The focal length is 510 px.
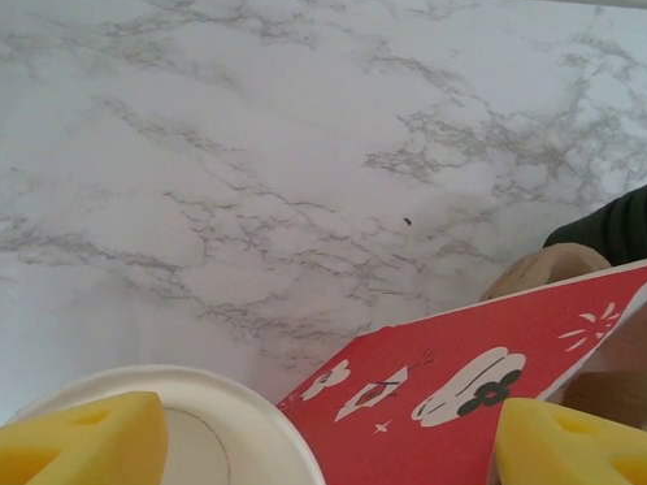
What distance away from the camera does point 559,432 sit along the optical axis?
0.07 metres

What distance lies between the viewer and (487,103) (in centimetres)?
46.0

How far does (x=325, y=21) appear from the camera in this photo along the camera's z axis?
43.2 cm

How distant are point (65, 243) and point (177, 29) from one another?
18.3 centimetres

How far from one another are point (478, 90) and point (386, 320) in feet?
0.76

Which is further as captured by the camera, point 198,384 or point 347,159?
point 347,159

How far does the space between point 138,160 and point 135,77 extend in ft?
0.21

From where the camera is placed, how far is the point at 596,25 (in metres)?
0.53

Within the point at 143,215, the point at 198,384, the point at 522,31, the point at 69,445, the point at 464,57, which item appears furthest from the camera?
the point at 522,31

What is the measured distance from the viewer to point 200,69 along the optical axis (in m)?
0.39

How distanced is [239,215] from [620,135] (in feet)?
1.27

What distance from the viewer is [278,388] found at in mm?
340

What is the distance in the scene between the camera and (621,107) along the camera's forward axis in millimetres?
510

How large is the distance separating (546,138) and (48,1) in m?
0.42

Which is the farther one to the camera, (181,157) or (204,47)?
(204,47)

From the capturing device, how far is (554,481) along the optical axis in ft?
0.23

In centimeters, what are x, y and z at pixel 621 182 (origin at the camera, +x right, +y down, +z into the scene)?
(28.5, -5.7, 48.3)

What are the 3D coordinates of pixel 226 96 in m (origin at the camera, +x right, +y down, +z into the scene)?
(-0.073, -0.109, 0.387)

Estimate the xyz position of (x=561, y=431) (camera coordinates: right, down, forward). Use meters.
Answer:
(0.036, 0.028, 0.074)

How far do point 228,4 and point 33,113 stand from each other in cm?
17.0

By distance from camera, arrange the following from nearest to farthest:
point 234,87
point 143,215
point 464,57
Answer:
point 143,215
point 234,87
point 464,57

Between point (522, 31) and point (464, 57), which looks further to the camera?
point (522, 31)

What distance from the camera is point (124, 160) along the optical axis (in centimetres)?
35.1
